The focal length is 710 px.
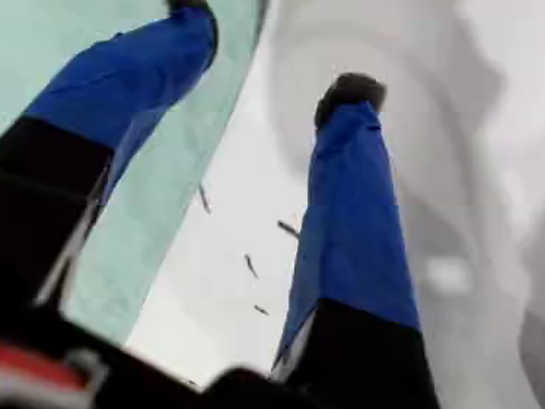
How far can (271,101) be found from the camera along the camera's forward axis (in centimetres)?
26.0

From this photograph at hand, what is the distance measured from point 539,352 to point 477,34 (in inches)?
4.39

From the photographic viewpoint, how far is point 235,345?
1.025ft

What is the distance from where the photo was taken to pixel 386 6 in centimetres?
21.9

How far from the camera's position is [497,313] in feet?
0.808

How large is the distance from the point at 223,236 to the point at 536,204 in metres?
0.129

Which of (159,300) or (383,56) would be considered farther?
(159,300)

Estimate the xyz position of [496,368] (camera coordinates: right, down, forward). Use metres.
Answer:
(0.080, 0.059, 0.254)

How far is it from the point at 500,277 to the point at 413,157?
5.0 cm

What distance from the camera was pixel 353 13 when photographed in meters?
0.227

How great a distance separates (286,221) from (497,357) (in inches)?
3.59

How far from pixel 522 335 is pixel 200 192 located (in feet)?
0.443

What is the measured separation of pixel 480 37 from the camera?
0.676 feet

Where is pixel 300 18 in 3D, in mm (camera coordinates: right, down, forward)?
(10, -63, 239)

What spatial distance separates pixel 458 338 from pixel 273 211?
0.274ft

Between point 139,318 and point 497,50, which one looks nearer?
point 497,50

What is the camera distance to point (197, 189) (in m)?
0.294

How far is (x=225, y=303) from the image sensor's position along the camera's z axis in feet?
1.011

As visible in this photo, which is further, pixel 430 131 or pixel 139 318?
pixel 139 318

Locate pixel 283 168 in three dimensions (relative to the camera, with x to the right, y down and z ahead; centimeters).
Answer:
(0.4, -1.4, 26.9)

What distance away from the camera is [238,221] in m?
0.289
